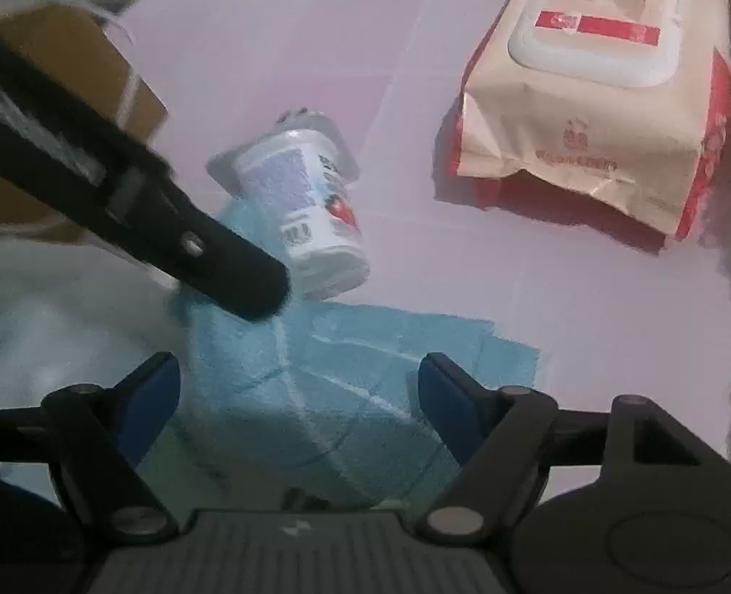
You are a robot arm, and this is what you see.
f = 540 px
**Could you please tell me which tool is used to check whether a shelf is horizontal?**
A spirit level.

**What's the distance from my viewpoint to the spot at x=419, y=181? Measure in inches. A rough figure will do.**
9 in

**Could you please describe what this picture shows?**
A black gripper is positioned over a pale pink surface with a light blue cloth, a small white cup-shaped container lying on its side, and a beige and red soft package with a white lid.

**Kindly provide the distance between the spot at x=310, y=32 and the spot at x=414, y=45. Measure in inches. A rough figure will do.**
3 in

**How far does the pink table at pixel x=434, y=36 lie from the point of view of this shot? Measure in inches. A rough figure will do.**
10 in

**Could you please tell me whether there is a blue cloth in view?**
Yes, there is.

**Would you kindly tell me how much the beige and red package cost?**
Sorry, the photo can't tell me that.

